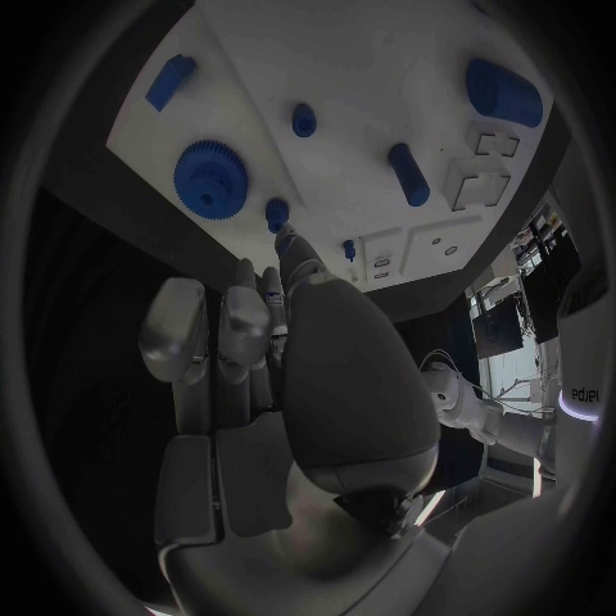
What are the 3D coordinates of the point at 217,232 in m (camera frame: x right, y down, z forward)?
(-0.096, -0.066, 0.170)

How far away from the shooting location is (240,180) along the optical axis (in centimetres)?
11.2

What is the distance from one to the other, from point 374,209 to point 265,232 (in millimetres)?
119

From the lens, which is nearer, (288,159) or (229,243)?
(288,159)

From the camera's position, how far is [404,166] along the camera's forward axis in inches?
3.40

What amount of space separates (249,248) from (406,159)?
178 mm

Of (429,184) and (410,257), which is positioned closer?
(429,184)

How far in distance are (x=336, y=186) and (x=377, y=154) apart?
0.038 m

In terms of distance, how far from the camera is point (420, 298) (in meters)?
0.416

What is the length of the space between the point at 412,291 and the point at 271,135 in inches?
16.20

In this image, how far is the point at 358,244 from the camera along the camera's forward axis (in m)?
0.212

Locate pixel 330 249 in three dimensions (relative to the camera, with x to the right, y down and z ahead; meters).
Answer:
(0.034, -0.060, 0.219)

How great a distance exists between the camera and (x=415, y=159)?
0.101 metres

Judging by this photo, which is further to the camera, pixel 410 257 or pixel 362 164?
pixel 410 257

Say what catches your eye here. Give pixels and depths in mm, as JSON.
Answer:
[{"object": "blue gear", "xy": [211, 177], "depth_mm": 98}]

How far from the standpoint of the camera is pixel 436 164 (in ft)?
0.352

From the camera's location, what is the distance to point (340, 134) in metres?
0.087

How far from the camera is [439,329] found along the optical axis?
1.146 metres
